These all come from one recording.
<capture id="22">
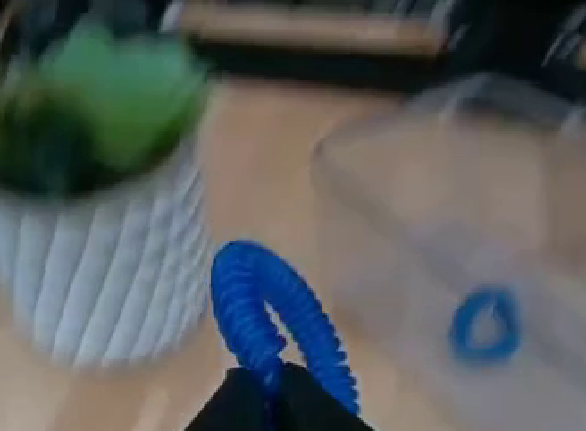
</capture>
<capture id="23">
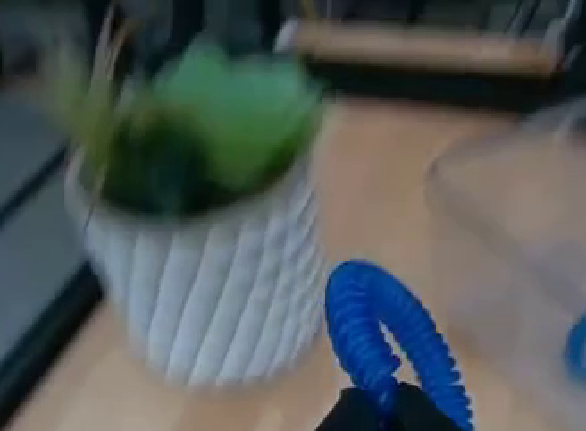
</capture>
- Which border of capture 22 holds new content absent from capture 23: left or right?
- right
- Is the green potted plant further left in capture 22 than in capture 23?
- yes
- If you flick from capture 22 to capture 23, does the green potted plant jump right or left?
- right
